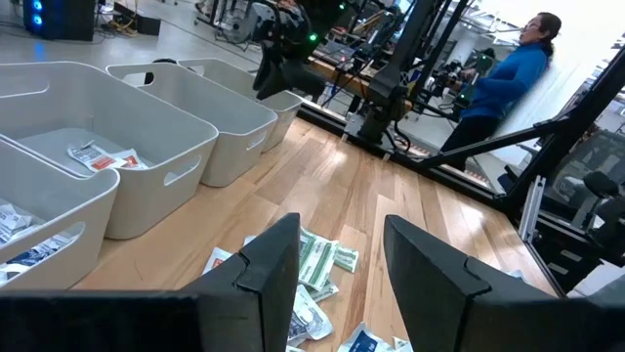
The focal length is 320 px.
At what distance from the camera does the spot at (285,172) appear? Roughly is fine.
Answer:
I'd say 50 centimetres.
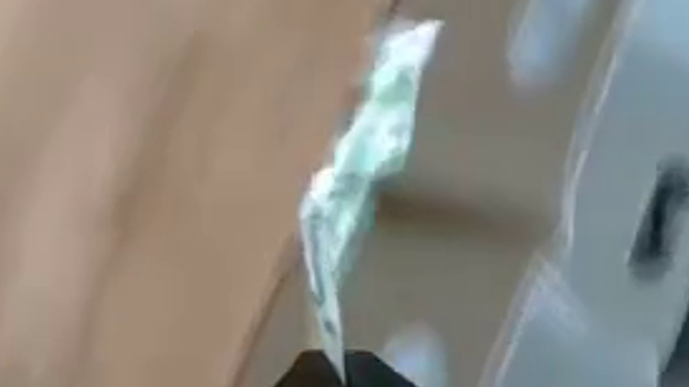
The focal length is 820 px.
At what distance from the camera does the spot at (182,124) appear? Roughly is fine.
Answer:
I'd say 22 centimetres.
